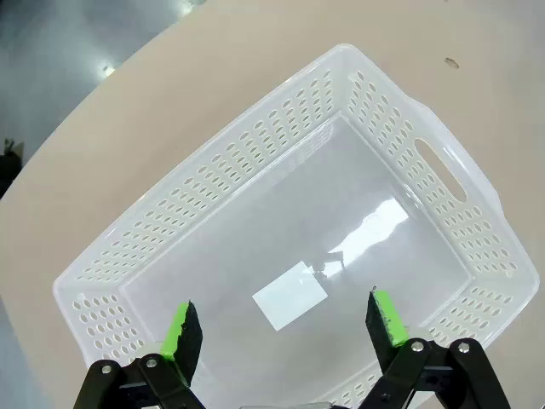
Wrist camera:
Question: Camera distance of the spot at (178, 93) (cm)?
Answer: It's roughly 28.0 cm from the lens.

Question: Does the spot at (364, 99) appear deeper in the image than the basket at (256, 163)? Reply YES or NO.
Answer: NO

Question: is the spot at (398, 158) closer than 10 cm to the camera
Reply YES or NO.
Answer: NO

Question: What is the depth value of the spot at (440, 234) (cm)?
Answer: 22.7 cm, roughly.

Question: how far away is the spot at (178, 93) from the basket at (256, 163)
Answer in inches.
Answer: That's roughly 4.6 in.

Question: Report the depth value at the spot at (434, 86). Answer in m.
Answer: The camera is 0.243 m from the spot at (434, 86).

